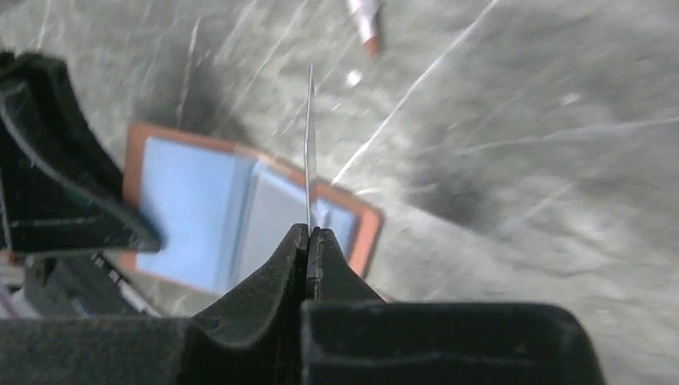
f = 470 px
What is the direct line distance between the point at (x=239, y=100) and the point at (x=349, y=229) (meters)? around 0.102 meters
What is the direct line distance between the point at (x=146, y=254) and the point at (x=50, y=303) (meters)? around 0.238 meters
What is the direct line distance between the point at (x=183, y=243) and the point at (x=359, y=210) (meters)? around 0.119 meters
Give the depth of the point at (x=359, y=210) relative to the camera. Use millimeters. around 245 millimeters
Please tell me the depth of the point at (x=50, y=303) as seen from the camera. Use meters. around 0.460 meters
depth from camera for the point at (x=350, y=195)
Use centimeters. around 24.6 centimeters
